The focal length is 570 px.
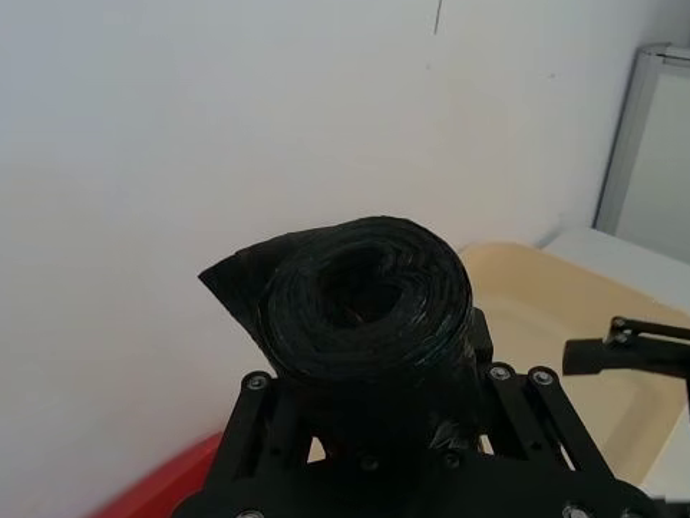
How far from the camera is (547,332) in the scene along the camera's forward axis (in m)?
0.63

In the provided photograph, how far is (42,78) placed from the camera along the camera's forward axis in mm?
253

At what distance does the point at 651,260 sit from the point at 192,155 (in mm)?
709

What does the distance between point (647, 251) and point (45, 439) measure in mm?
803

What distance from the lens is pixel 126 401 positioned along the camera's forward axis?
0.35 meters

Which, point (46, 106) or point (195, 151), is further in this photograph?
point (195, 151)

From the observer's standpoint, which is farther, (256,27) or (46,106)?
(256,27)

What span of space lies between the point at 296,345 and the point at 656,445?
0.49 metres

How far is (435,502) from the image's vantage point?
10.6cm

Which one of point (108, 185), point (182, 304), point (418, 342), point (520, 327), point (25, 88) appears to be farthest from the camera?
point (520, 327)

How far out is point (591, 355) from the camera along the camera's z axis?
0.834 ft

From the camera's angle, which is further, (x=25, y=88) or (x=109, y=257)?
(x=109, y=257)

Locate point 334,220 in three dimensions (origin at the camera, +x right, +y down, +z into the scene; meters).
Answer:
(-0.007, -0.030, 0.442)

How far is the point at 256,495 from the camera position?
0.11m

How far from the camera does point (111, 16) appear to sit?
0.26m

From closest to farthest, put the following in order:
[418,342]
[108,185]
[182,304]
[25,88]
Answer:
1. [418,342]
2. [25,88]
3. [108,185]
4. [182,304]

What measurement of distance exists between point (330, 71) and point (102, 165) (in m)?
0.16

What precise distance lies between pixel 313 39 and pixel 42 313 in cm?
22.1

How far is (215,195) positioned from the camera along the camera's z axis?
34.7cm

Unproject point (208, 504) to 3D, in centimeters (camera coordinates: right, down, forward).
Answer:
(-2.7, 4.8, 11.0)

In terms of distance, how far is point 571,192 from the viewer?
2.656ft

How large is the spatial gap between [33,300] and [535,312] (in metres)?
0.53

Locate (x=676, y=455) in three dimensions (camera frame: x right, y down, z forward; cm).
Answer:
(31.9, 18.9, 51.6)
